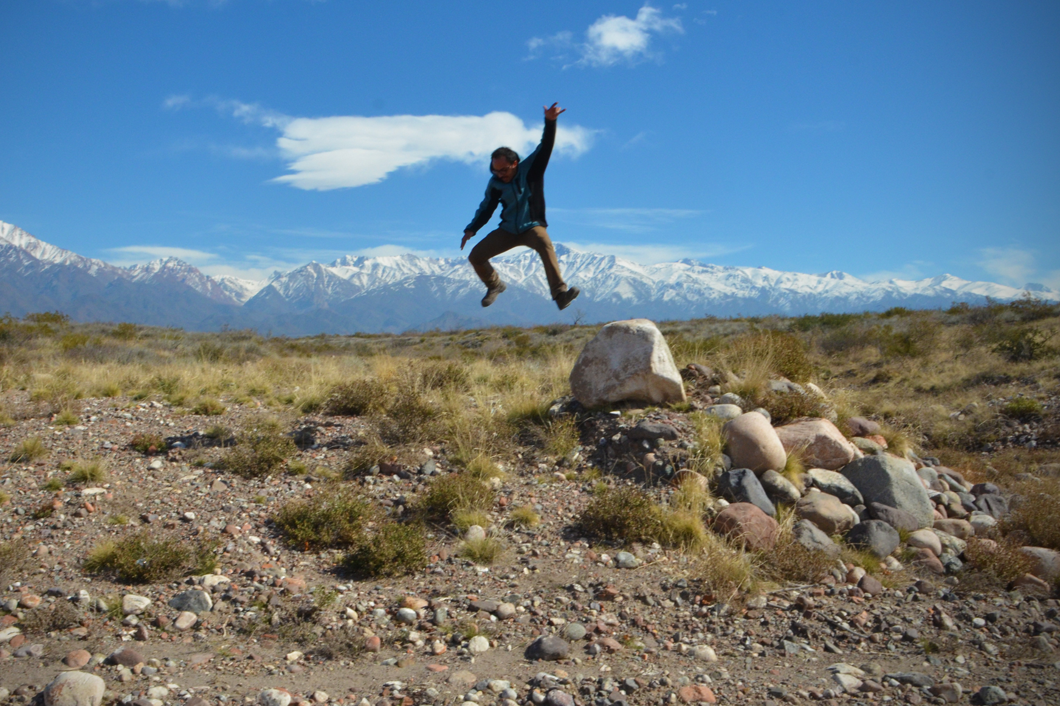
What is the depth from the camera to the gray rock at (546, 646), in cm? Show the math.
Opposite edges: (525, 649), (569, 649)
Actual span across the line of sight ~ 37.6 cm
Apparent span = 569 - 525 = 44 px
Focal length ~ 680 px
Depth = focal length * actual span / apparent span = 680 * 37.6 / 44 = 581.1 cm
